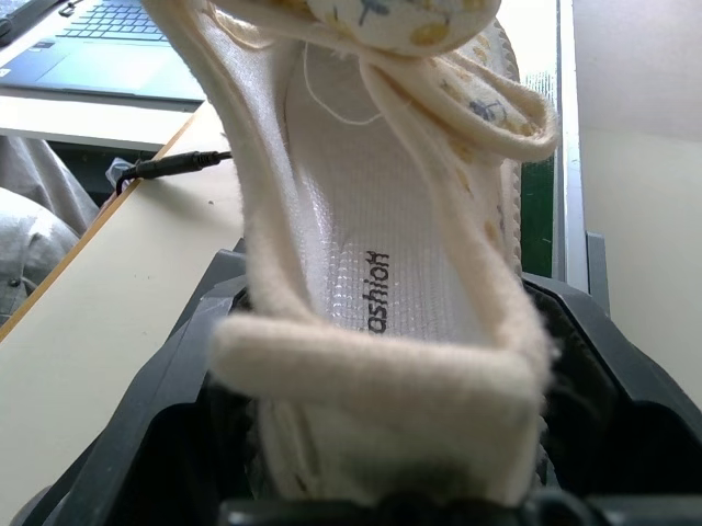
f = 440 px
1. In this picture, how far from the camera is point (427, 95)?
7.8 cm
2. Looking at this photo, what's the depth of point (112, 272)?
20.7 cm
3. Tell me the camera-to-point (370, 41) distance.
7.2 cm
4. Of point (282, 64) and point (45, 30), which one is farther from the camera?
point (45, 30)
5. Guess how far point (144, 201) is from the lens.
23.5 cm
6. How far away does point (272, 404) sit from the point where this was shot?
6.4 cm
